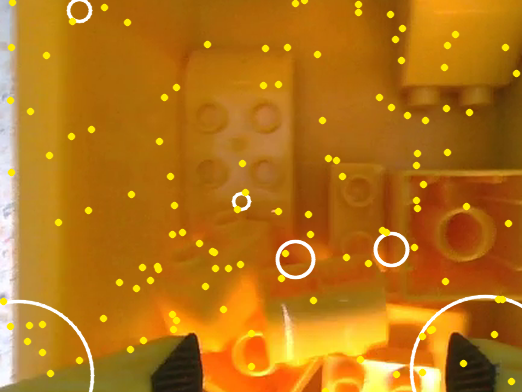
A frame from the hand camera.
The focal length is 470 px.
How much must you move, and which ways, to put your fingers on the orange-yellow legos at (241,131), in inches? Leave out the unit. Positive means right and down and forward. -1.0, -1.0, +2.4
